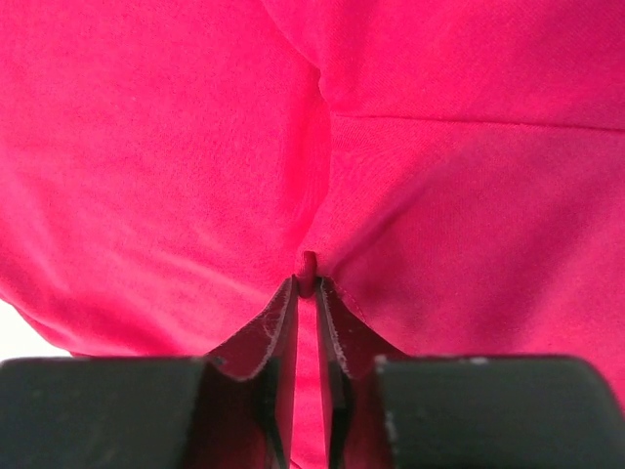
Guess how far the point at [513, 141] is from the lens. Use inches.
Maybe 4 in.
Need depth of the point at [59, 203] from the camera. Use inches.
Approximately 6 in.
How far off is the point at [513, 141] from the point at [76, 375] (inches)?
approx 5 in
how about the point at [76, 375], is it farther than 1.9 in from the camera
nope
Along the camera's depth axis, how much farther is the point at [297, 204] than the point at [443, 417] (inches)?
About 4 in further away.
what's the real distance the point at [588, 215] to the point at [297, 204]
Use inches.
roughly 4 in
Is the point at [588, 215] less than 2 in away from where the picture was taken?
nope
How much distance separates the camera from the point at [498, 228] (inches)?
The camera is 5 in from the point at [498, 228].
